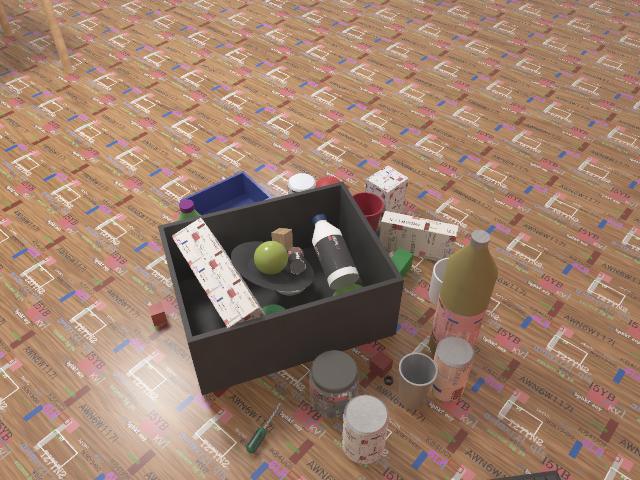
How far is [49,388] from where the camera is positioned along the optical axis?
112.8 cm

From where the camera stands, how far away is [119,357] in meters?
1.176

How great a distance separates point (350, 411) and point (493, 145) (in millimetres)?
982

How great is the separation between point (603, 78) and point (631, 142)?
34.7 cm

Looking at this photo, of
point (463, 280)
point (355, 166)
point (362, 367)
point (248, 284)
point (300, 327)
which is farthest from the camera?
point (355, 166)

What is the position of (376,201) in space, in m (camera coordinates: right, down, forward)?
(0.131, -0.089, 1.384)

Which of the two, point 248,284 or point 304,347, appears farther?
point 248,284

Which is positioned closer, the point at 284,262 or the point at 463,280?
the point at 463,280

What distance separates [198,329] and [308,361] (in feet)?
0.782

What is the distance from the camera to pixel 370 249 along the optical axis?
1.202 meters

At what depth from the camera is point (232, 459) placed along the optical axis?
1030mm

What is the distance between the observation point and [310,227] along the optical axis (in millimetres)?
1339

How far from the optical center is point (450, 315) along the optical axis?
3.507 feet

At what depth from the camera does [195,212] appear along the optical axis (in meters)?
1.260

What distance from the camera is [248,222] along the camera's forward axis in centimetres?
126.2

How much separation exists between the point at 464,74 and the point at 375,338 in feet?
3.614

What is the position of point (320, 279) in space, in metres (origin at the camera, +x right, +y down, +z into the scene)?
(0.001, 0.087, 1.315)
